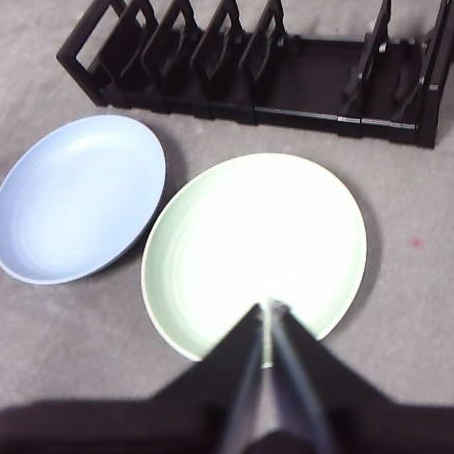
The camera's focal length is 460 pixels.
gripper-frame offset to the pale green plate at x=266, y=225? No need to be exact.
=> left: 1 cm, down: 9 cm, forward: 29 cm
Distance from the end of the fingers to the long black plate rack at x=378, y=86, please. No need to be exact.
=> 38 cm
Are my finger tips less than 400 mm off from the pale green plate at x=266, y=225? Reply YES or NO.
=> YES
